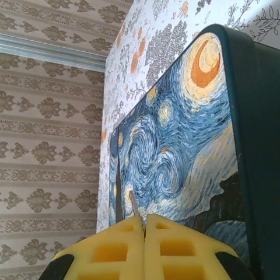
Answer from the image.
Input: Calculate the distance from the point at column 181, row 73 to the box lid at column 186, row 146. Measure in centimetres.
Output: 3.5
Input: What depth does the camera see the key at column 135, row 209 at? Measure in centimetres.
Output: 15.6
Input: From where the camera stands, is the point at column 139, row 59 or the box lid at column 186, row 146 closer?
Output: box lid at column 186, row 146
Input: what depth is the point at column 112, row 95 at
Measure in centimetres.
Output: 58.9
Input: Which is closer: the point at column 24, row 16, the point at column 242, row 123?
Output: point at column 242, row 123
